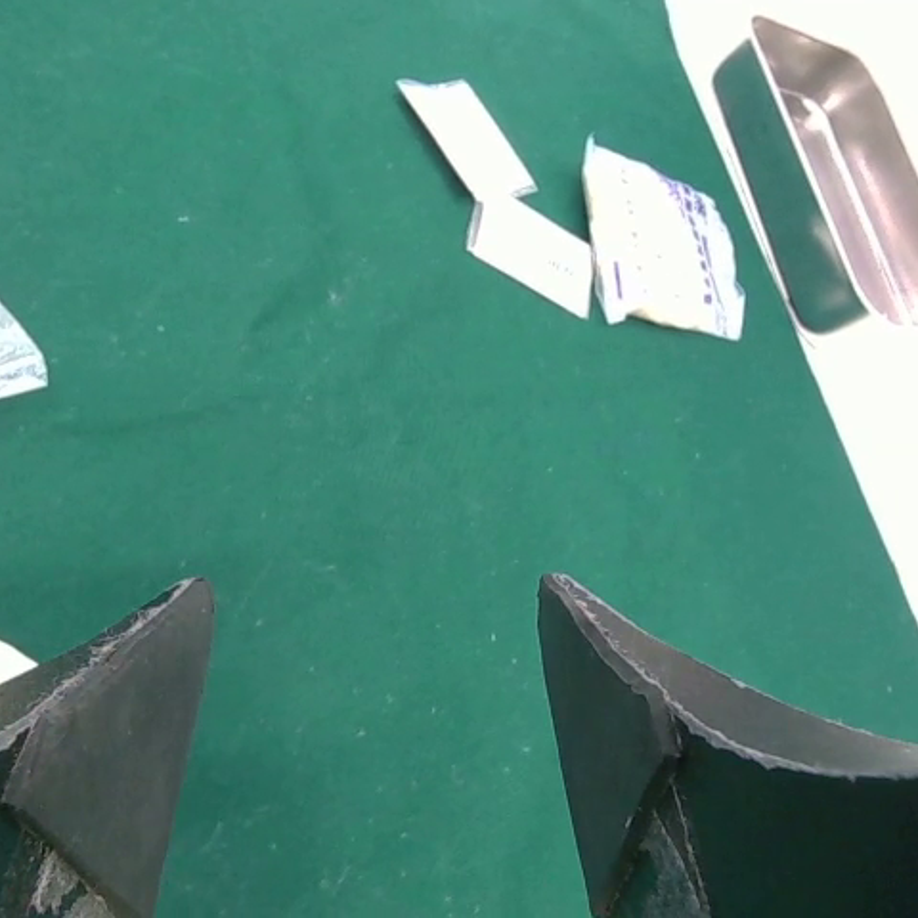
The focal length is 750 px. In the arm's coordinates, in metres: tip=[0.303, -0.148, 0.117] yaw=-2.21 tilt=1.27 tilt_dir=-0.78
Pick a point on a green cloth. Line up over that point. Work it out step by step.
Green cloth: at (305, 410)
Going straight down, the gripper lands at: (241, 659)
Offset right in the picture ≈ 0.015 m
Offset up in the picture ≈ 0.091 m
Picture right, in the arm's axes = (cos(yaw), sin(yaw)) = (cos(-2.21), sin(-2.21)) = (-0.597, -0.803)
Picture up, in the arm's axes = (-sin(yaw), cos(yaw)) = (0.803, -0.597)
Move = offset right · picture right + offset up · picture up = 0.015 · (-0.597, -0.803) + 0.091 · (0.803, -0.597) = (0.064, -0.066) m
Goal = tip + move = (0.303, -0.148) + (0.064, -0.066) = (0.367, -0.214) m
Length of the move = √(0.064² + (-0.066)²) = 0.092 m
Lined up already (within 0.02 m)? 0.092 ≥ 0.02, so no
